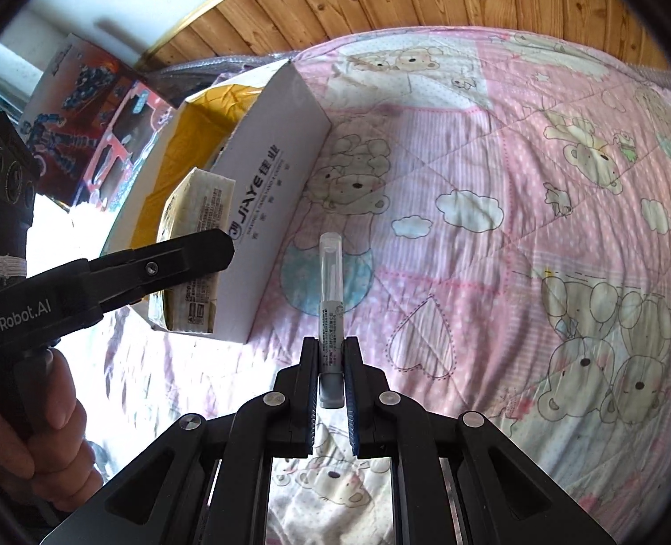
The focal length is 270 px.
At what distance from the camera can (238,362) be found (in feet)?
0.931

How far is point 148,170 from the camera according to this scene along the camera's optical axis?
0.321 meters

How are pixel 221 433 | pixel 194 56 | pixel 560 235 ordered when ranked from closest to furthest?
pixel 221 433 → pixel 560 235 → pixel 194 56

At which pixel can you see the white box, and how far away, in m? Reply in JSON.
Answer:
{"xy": [277, 194], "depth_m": 0.278}

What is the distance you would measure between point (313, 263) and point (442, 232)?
0.132m

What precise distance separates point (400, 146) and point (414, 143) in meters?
0.017

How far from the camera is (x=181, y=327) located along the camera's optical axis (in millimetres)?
101

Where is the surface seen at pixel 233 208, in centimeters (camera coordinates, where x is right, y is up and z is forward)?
(-9.2, 5.9, 23.1)

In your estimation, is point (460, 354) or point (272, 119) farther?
point (272, 119)

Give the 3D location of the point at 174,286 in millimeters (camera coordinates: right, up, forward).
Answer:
(-66, -6, 99)

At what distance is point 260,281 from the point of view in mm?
287

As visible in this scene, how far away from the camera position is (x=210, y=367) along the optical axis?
29.8 cm

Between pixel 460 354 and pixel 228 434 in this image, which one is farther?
pixel 460 354

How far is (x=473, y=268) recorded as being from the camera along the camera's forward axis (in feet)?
0.710

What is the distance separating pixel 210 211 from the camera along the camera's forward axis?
11.2 cm

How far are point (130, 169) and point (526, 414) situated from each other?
0.757 meters

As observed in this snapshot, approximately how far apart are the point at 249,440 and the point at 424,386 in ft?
0.591

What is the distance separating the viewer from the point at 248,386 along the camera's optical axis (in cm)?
26.9
